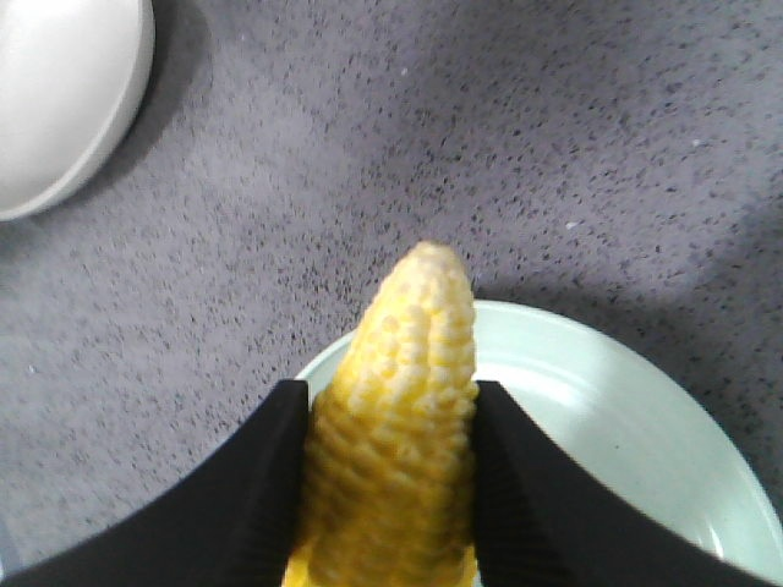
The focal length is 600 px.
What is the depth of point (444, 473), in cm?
10.6
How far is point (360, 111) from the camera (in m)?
0.28
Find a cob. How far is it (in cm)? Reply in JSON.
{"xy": [387, 489], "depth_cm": 10.5}
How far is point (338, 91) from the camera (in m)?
0.29
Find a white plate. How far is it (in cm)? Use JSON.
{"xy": [629, 424], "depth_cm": 19.2}
